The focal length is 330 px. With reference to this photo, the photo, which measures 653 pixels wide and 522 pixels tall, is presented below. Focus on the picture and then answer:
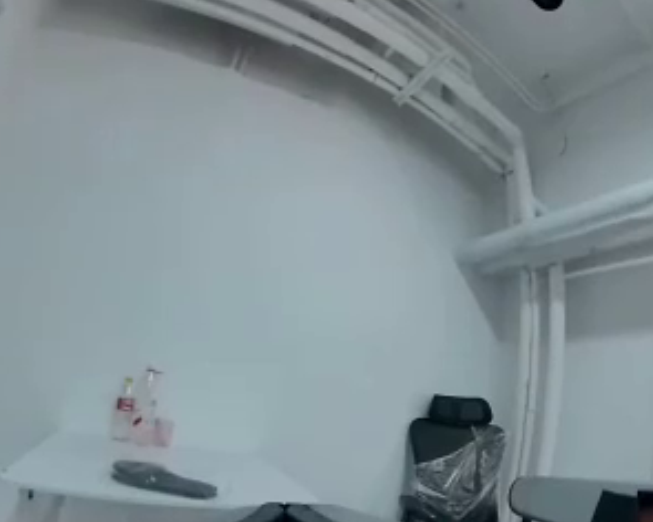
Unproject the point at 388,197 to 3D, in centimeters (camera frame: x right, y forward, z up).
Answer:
(37.1, 205.4, 38.2)

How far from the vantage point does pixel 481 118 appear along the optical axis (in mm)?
2230

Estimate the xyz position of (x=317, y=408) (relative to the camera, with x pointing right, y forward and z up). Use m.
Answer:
(-0.030, 1.441, -0.678)

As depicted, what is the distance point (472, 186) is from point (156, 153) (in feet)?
7.279

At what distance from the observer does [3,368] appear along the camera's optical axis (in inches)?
33.25

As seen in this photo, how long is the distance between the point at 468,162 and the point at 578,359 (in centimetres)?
167.2

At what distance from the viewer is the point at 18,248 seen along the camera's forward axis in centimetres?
100.4

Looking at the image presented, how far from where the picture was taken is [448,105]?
2.024 m

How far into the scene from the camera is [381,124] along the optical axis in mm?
2237

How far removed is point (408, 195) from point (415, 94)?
61.0 centimetres

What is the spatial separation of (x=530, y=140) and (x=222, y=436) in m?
2.827

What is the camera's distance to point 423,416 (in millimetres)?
1753

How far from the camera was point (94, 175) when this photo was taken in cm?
124.6

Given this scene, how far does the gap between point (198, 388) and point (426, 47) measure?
2.060 metres

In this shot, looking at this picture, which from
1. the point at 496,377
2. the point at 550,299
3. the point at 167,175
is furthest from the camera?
the point at 496,377

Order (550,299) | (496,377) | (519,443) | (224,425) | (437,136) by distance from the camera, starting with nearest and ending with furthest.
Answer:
1. (224,425)
2. (519,443)
3. (550,299)
4. (496,377)
5. (437,136)

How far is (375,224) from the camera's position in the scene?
1933mm

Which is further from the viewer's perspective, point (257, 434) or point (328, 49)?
point (328, 49)

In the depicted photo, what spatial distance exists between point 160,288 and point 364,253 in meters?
1.057

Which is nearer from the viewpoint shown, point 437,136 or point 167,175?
point 167,175

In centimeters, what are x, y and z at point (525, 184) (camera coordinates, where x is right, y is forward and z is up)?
(119.9, 195.5, 49.8)

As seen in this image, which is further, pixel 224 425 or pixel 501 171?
pixel 501 171

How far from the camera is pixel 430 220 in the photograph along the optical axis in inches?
86.77
